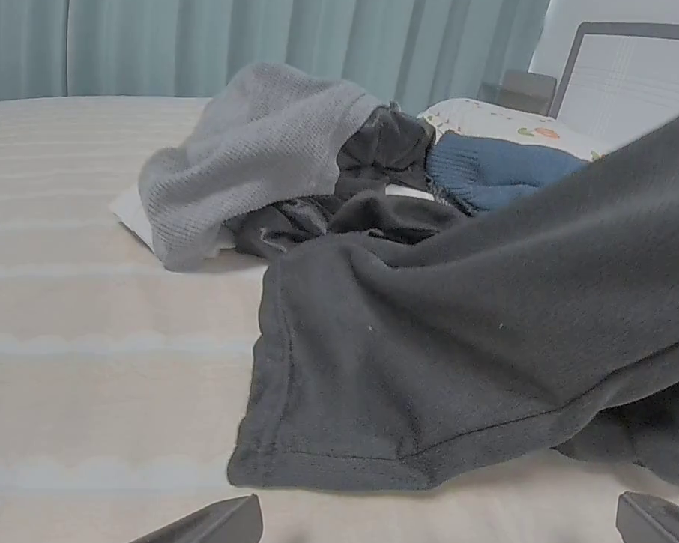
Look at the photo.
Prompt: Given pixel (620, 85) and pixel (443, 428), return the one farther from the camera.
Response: Pixel (620, 85).

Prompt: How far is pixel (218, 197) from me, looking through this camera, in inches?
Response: Approx. 10.0 inches.

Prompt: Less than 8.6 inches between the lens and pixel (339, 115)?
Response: Nope.

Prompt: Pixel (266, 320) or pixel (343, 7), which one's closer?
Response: Pixel (266, 320).

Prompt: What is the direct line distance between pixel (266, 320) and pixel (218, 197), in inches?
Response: Approx. 3.9 inches.

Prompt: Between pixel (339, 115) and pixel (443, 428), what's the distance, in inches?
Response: Approx. 9.9 inches.

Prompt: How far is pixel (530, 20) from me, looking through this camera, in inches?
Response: Approx. 50.1 inches.

